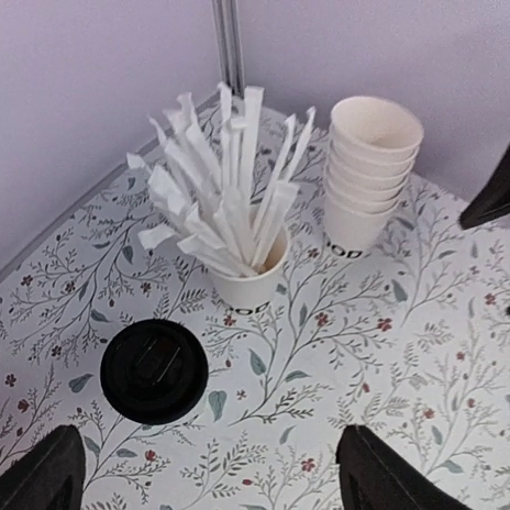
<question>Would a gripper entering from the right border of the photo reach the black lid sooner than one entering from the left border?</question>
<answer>no</answer>
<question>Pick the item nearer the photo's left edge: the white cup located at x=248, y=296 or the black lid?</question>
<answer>the black lid</answer>
